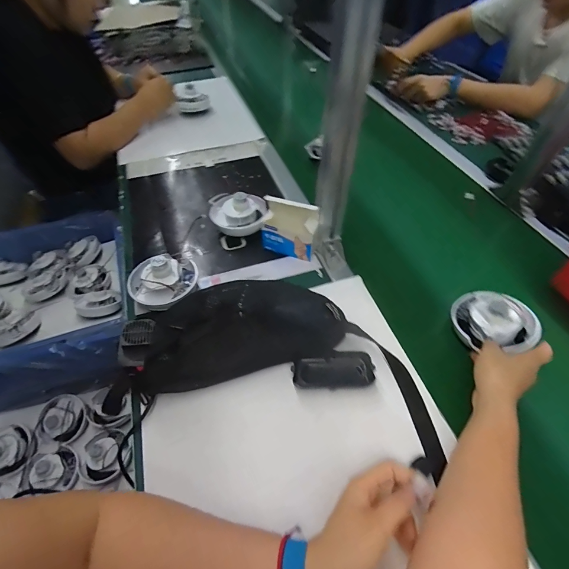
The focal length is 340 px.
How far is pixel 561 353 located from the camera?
67.9 centimetres

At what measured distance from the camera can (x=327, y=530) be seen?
1.005 feet

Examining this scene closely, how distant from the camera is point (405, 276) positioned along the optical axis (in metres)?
0.752

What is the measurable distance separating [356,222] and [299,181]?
1.611 m

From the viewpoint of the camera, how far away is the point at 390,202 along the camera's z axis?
0.656 metres

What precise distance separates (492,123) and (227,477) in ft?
3.604

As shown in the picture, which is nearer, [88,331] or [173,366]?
[173,366]

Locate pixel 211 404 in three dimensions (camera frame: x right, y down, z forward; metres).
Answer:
(-0.099, 0.163, 0.456)

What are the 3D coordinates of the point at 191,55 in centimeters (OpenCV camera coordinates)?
(-39.8, -98.3, 145.0)

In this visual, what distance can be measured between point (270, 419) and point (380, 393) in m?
0.150

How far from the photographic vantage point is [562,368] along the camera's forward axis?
26.62 inches

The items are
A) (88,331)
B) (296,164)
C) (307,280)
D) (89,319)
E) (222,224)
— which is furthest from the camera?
(296,164)

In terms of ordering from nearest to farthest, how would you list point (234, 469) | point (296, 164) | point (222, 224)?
1. point (234, 469)
2. point (222, 224)
3. point (296, 164)

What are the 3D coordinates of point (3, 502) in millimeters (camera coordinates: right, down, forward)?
(-241, 187, 290)

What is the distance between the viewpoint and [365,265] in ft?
2.407

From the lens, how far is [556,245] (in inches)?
26.73

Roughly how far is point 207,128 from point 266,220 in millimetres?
1018

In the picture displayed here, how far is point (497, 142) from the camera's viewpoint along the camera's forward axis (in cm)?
89.4

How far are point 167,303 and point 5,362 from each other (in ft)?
1.429

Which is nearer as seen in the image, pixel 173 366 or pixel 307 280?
pixel 173 366

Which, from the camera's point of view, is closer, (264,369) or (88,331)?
(264,369)

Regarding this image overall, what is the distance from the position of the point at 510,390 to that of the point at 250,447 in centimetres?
32.3

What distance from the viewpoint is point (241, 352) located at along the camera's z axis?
1.547 ft
